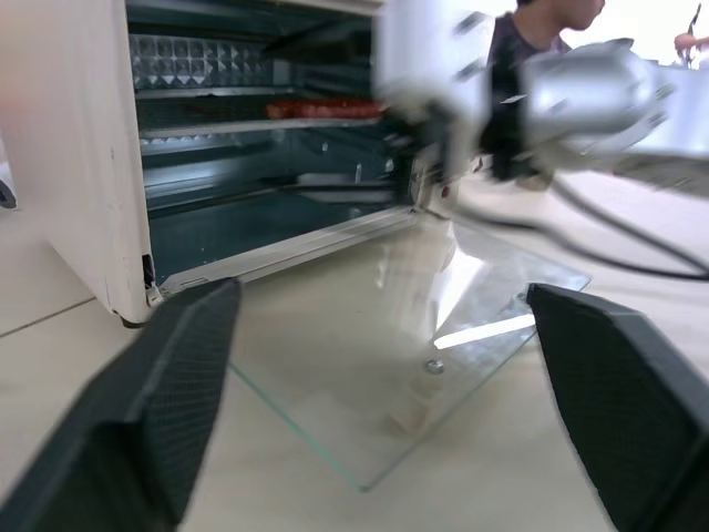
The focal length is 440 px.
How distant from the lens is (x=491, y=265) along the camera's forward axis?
0.41m

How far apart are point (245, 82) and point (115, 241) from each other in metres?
0.19

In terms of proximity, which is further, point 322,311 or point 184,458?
point 322,311

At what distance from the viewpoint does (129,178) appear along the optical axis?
212mm

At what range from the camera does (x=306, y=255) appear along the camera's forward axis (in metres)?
0.30

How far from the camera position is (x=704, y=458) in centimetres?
5.6

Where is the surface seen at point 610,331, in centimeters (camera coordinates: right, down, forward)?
(4.3, 1.1, 7.2)

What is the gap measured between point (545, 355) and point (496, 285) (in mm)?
299

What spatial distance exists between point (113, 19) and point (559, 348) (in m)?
0.20

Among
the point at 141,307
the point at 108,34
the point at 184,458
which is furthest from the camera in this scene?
the point at 141,307

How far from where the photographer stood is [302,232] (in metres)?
0.33

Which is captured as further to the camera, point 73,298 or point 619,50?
point 73,298

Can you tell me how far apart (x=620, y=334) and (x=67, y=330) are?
1.002ft

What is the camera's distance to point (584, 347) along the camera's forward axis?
79 millimetres

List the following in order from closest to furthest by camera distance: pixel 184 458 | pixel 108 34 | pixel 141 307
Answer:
pixel 184 458, pixel 108 34, pixel 141 307

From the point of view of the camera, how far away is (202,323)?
7.7 centimetres

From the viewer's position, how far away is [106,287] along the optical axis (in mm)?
262

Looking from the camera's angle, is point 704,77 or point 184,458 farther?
point 704,77

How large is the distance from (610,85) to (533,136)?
0.04 m

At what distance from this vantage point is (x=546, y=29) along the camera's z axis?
0.93 metres

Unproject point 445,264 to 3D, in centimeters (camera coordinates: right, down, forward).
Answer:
(8.4, -0.3, 40.4)

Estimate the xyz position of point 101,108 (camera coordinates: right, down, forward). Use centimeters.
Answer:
(-11.8, -7.5, 20.2)

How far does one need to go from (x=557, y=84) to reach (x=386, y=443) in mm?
195
